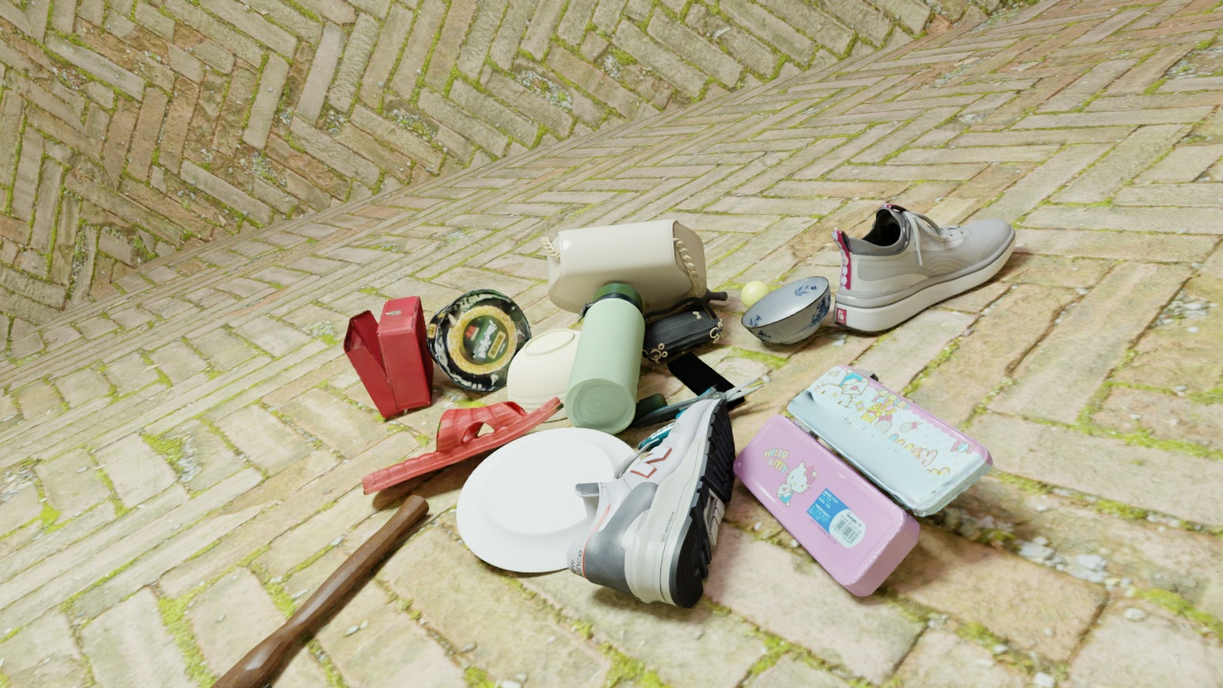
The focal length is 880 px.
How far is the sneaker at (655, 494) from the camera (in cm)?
77.4
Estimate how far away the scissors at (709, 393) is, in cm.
93.5
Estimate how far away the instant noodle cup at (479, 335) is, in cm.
122.2
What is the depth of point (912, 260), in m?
0.994
